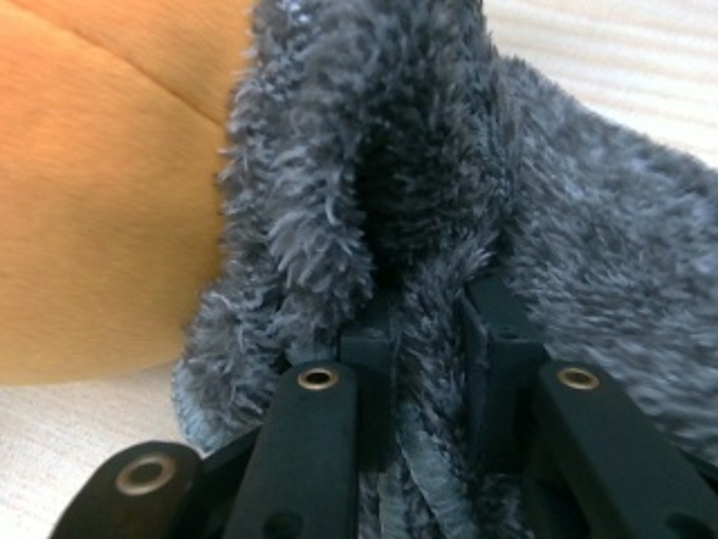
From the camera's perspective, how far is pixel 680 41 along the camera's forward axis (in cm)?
14.9

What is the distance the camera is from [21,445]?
0.12m

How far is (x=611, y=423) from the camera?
0.196ft

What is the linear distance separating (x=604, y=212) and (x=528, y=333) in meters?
0.05

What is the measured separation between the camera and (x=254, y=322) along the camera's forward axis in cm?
8.3

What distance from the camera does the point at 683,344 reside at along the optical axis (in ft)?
0.30

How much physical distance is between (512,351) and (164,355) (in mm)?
63

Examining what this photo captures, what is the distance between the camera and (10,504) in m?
0.12

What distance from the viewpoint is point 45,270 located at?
88 millimetres

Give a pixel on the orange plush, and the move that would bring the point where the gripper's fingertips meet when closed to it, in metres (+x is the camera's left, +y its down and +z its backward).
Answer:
(45, 192), offset (0.065, -0.020, 0.029)

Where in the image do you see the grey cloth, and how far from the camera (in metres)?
(575, 225), 0.107 metres

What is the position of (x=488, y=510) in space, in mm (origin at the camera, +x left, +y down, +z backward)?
(-23, 42, -84)

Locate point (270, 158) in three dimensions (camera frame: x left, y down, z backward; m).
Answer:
(0.014, -0.018, -0.079)

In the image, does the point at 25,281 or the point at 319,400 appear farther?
the point at 25,281

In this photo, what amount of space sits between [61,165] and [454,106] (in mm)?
67

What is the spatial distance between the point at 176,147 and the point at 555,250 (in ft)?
0.27

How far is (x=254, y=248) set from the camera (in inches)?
3.22

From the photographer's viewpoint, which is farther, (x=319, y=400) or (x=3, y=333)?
(x=3, y=333)

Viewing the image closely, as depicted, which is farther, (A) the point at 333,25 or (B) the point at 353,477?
(A) the point at 333,25
